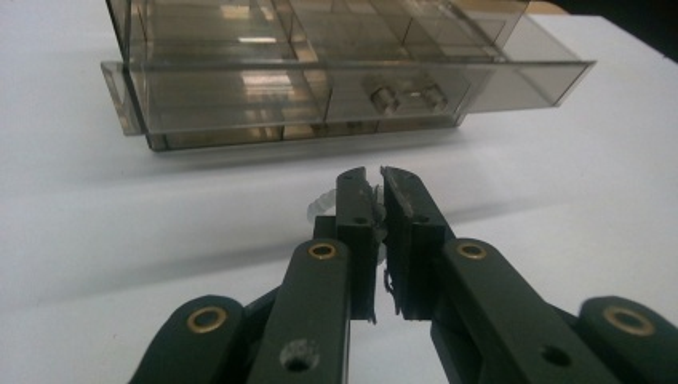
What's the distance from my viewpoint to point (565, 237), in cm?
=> roughly 23.4 cm
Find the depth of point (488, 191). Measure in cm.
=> roughly 25.1 cm
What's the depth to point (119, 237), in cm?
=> roughly 17.2 cm
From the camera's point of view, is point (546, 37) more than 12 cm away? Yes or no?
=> yes
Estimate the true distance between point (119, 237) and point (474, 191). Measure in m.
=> roughly 0.222 m
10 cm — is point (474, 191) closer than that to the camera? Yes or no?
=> no
